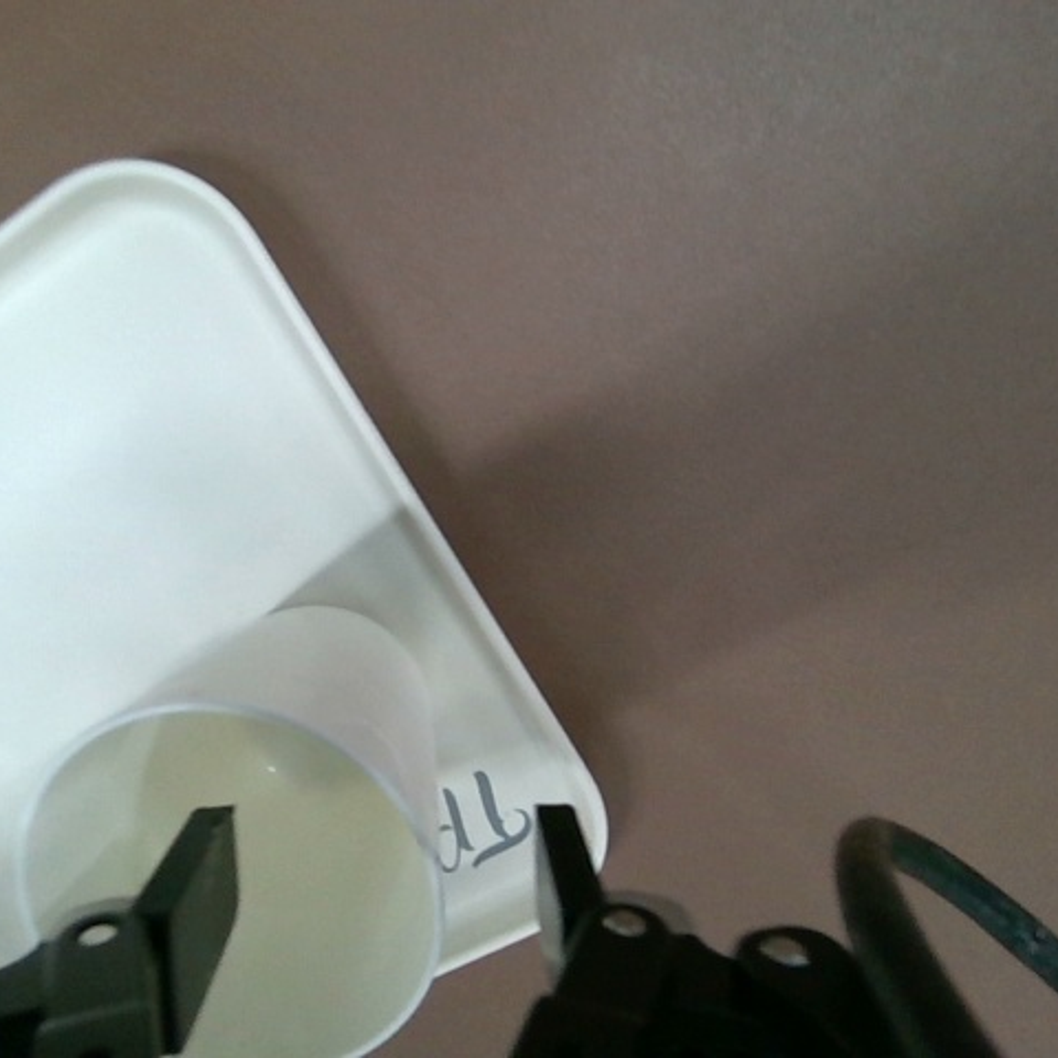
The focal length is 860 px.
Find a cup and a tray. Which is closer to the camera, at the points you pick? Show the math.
Cup: at (298, 726), depth: about 14.2 cm
Tray: at (93, 452), depth: about 21.8 cm
Depths: 14.2 < 21.8
Closer: cup
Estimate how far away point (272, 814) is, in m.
0.217
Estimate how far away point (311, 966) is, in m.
0.169
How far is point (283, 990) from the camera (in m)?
0.165
